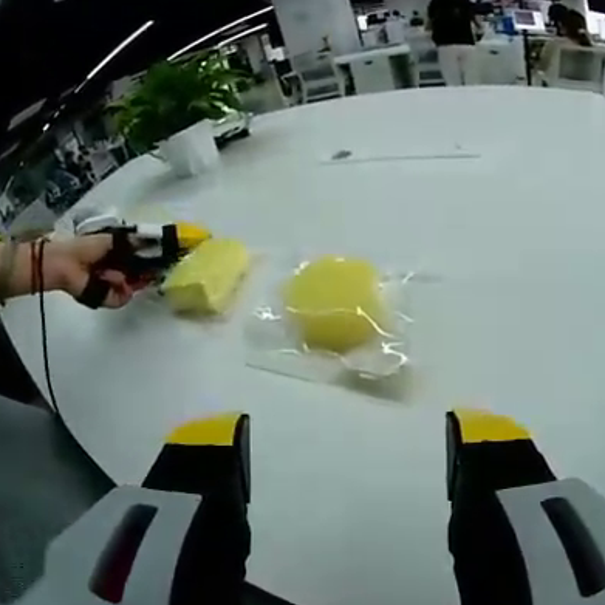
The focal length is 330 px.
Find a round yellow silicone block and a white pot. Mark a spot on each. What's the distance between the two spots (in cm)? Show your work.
Round yellow silicone block: at (333, 297), depth: about 25.5 cm
White pot: at (187, 150), depth: about 72.9 cm
Difference in the image plane: about 52.0 cm
Depth difference = 72.9 - 25.5 = 47.4 cm
Total distance = sqrt(difference in the image plane^2 + depth difference^2) = sqrt(52.0^2 + 47.4^2) = 70.4 cm
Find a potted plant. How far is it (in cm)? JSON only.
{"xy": [164, 116], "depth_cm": 63.6}
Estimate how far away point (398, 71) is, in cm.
275.7
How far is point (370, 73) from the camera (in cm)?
272.9
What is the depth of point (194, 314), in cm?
34.4
